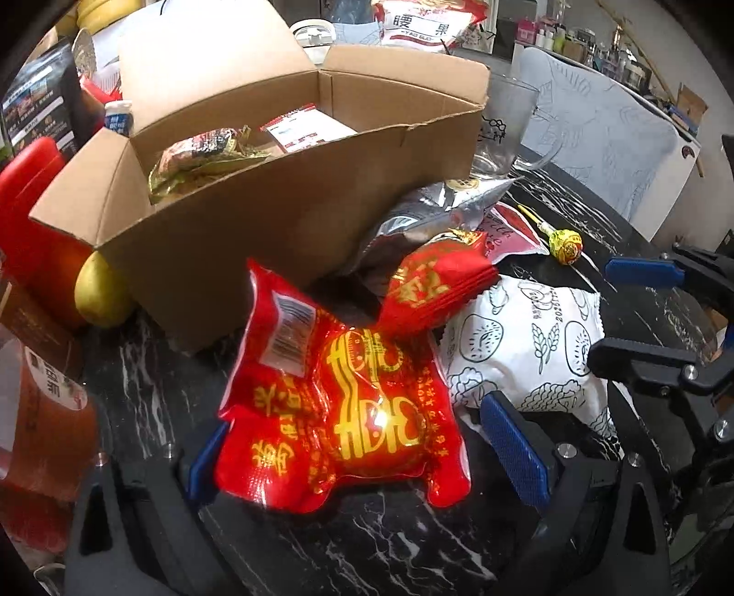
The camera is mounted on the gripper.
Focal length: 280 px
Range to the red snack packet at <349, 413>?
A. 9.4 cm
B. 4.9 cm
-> A.
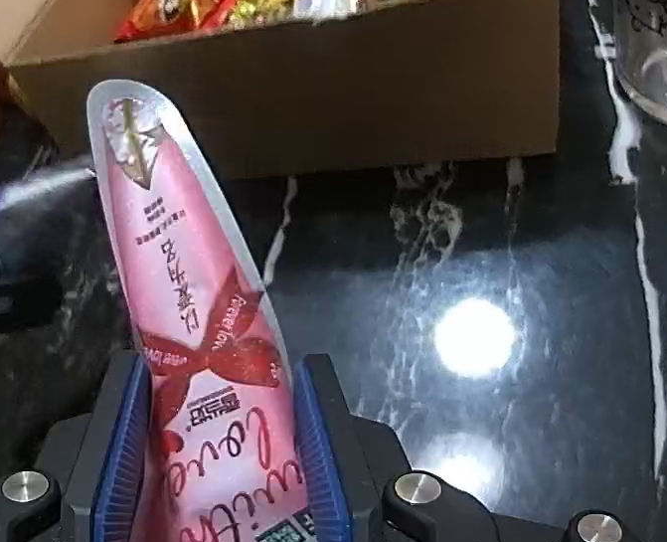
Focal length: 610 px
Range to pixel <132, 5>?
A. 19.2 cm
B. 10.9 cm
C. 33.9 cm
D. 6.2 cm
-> C.
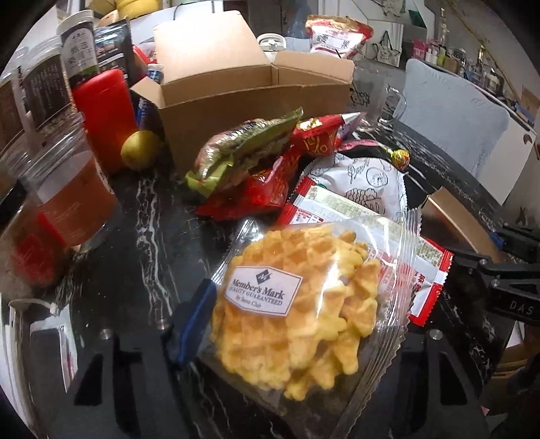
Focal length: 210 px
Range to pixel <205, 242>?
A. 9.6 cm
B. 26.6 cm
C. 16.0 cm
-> C.
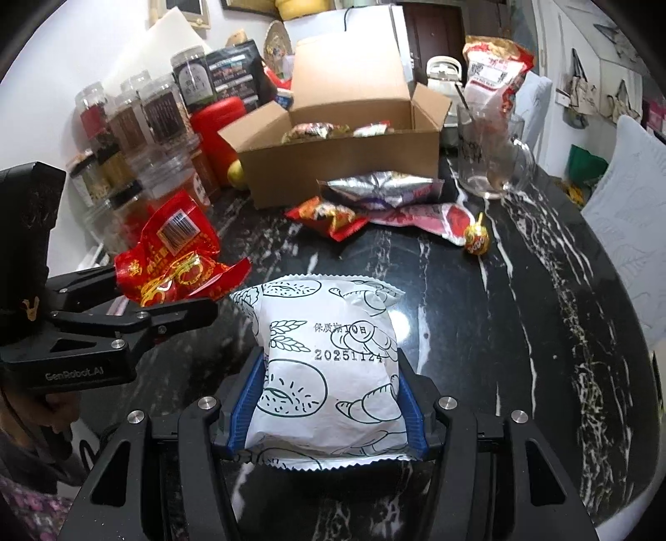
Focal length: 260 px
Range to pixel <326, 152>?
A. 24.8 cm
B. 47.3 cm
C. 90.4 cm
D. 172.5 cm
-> A.
